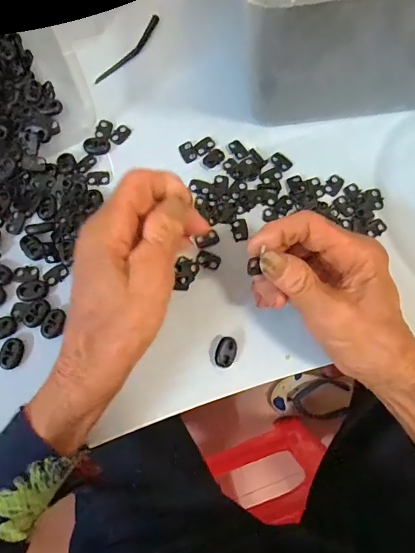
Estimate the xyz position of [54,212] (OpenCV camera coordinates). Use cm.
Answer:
(-12.1, -5.0, 32.3)

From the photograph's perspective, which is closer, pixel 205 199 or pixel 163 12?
pixel 205 199

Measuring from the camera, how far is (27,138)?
0.327 metres

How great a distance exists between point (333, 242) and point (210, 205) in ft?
0.371

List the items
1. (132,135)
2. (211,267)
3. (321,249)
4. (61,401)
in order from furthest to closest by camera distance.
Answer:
(132,135)
(211,267)
(321,249)
(61,401)

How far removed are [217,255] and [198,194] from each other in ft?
0.179

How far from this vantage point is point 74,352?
0.692ft

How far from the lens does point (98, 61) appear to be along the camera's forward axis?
1.196 ft

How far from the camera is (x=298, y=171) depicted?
13.27 inches

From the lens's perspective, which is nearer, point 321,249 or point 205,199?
point 321,249

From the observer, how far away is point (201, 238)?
1.057 ft

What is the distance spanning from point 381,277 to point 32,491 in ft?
0.755

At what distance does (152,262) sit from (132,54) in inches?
9.75

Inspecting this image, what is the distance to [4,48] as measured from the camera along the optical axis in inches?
13.76

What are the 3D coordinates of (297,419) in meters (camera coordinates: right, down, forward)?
(0.207, 0.327, 0.940)

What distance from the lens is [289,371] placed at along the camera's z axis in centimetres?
30.0

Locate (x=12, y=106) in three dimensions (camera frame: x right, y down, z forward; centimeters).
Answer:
(-15.9, -13.8, 33.4)

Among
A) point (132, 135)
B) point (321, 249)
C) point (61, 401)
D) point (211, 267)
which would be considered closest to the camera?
point (61, 401)

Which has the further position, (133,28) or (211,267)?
(133,28)

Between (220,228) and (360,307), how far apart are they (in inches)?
5.12

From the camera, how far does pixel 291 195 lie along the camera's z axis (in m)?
0.331

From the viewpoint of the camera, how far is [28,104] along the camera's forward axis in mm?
338
